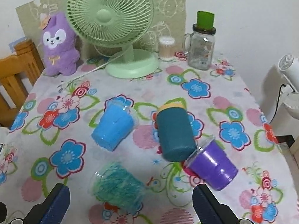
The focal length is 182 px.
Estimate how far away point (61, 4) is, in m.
0.46
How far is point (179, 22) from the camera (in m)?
0.52
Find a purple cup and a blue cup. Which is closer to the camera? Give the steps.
Purple cup: pixel (213, 166), depth: about 26.4 cm
Blue cup: pixel (113, 124), depth: about 33.8 cm
Compare the depths: 26.4 < 33.8
Answer: purple cup
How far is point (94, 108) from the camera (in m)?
0.45
